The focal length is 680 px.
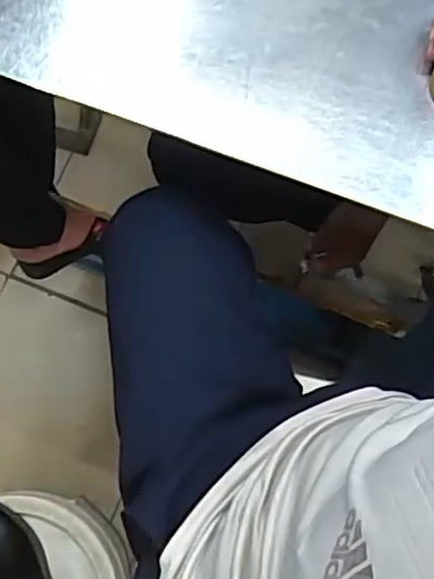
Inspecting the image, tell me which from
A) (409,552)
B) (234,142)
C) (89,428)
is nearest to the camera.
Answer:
(409,552)

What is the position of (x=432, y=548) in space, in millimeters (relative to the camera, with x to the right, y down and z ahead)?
(71, 85, 218)

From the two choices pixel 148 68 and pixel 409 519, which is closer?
pixel 409 519

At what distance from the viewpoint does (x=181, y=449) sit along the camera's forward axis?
56.4cm

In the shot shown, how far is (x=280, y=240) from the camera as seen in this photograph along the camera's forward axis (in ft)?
3.630

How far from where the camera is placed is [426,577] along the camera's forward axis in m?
0.212

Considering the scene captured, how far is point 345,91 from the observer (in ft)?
2.117

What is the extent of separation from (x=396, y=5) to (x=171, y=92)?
0.246 m

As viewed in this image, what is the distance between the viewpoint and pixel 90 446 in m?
1.296

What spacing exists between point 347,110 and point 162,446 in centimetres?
34.8

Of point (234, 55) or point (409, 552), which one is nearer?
point (409, 552)

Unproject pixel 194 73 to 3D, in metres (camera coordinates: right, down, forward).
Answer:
(-0.021, -0.206, 0.657)

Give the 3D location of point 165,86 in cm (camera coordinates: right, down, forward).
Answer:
(-4.9, -19.2, 65.4)

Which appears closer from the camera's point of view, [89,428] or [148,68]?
[148,68]

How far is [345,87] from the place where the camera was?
647mm

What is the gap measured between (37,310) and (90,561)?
0.583 m

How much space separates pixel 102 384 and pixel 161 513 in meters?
0.834

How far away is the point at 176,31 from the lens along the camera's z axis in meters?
0.676

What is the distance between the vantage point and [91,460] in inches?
50.63

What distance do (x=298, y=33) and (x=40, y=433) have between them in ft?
3.007

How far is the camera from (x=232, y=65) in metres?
0.664

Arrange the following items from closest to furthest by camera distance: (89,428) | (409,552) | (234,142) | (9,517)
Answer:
(409,552), (234,142), (9,517), (89,428)

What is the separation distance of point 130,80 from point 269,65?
0.134 m
